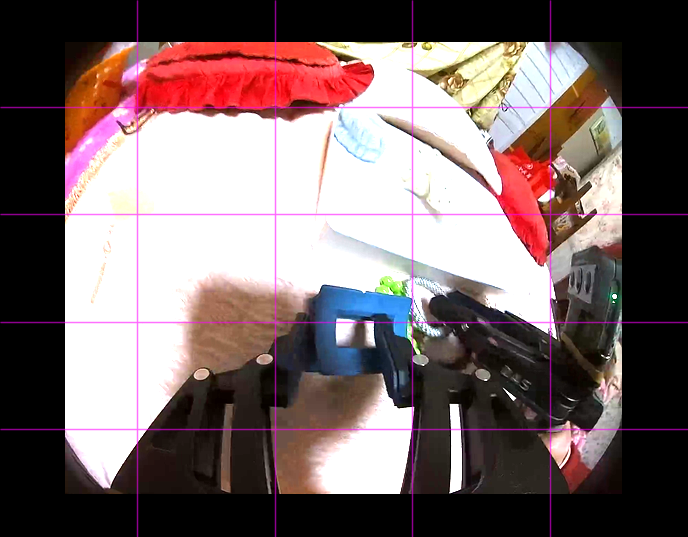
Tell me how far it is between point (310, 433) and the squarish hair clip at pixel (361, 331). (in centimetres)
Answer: 7.6 cm
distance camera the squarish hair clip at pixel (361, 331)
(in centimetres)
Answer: 14.0 cm
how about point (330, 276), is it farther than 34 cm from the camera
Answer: No
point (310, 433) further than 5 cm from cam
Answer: Yes
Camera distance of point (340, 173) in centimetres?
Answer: 19.7 cm
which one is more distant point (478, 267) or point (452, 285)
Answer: Point (478, 267)
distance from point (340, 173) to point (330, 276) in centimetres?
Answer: 11.1 cm
